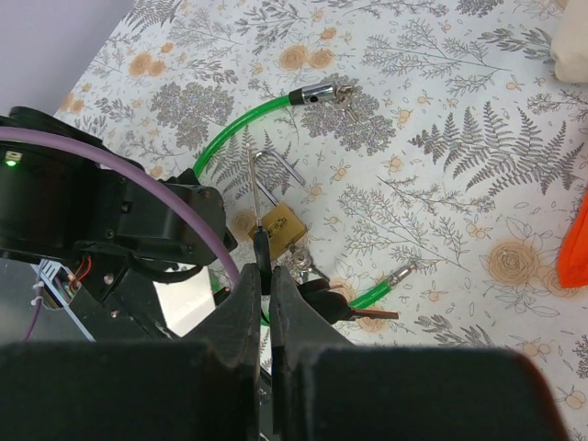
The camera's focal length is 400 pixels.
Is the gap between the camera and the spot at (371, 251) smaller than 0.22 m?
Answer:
No
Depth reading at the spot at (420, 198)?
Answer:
~0.427 m
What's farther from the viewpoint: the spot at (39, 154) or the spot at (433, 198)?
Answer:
The spot at (433, 198)
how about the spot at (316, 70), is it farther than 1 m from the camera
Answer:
No
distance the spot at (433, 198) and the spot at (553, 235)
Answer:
~0.111 m
